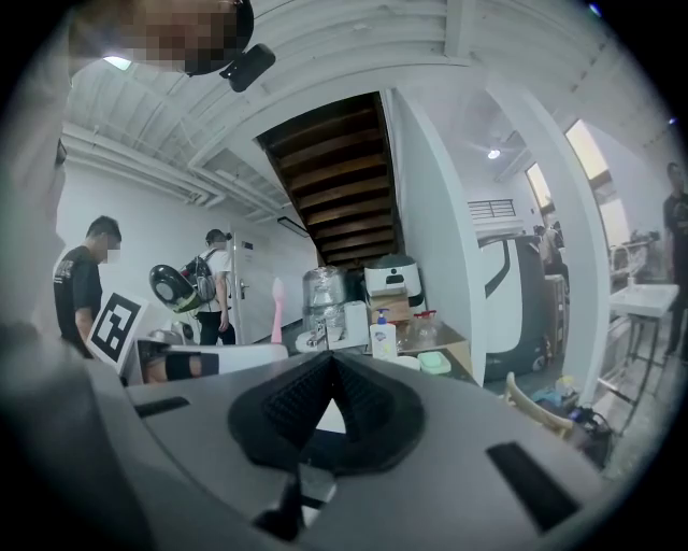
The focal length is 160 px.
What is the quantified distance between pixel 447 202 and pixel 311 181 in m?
1.488

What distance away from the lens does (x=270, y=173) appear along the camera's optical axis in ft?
5.902

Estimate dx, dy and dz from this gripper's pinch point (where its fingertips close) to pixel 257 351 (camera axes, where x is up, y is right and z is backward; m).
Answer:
(-0.014, -0.066, -0.019)

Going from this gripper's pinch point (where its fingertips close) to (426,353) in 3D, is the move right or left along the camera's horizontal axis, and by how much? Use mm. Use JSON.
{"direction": "right", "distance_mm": 304}

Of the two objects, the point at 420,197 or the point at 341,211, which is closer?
the point at 420,197

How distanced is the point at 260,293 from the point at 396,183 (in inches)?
113.68

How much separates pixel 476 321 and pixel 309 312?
150.6 cm

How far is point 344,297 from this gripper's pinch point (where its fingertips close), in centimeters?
164.0

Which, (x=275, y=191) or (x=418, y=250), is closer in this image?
(x=418, y=250)

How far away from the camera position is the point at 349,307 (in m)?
1.274

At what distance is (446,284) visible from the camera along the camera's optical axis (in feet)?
3.224

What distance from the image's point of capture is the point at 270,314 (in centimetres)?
297.4

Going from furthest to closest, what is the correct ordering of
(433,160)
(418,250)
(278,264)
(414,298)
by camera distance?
1. (278,264)
2. (418,250)
3. (414,298)
4. (433,160)

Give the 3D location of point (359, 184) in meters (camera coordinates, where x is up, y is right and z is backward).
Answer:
(1.072, 0.221, -1.784)

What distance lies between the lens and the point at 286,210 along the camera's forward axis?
2.982 metres

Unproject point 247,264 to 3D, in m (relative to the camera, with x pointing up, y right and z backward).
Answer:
(0.182, -1.646, -2.637)

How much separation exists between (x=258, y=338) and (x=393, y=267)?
8.313 ft

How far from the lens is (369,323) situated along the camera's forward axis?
1281 mm

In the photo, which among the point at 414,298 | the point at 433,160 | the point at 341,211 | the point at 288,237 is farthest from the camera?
the point at 288,237

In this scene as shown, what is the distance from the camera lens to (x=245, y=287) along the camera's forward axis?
99.11 inches

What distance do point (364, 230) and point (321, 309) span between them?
53.43 inches

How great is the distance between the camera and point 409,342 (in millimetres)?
1056

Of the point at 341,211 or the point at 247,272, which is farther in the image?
the point at 247,272

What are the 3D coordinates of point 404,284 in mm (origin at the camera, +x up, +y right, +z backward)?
(-85, 531, -1301)

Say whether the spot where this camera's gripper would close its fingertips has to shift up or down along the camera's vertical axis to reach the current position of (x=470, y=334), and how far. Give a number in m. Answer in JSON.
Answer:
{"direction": "down", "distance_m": 0.255}

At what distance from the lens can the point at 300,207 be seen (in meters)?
1.970

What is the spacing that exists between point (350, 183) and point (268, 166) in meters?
1.033
